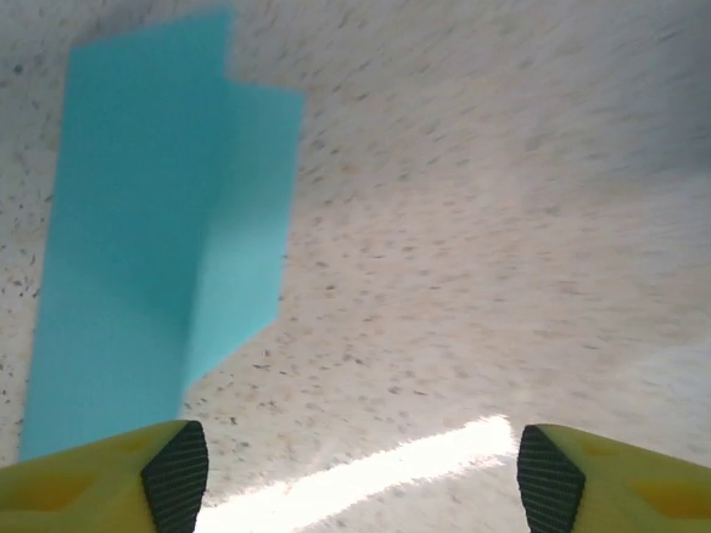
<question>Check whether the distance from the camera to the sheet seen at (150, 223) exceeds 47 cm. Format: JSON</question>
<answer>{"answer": false}</answer>
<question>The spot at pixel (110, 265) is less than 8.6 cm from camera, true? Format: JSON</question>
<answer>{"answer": false}</answer>
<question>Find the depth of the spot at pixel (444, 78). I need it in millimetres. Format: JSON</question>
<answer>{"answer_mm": 211}</answer>
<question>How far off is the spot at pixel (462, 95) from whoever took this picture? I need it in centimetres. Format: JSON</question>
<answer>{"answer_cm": 21.3}</answer>
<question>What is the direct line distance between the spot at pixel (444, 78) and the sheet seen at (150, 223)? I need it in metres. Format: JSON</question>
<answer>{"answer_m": 0.142}</answer>
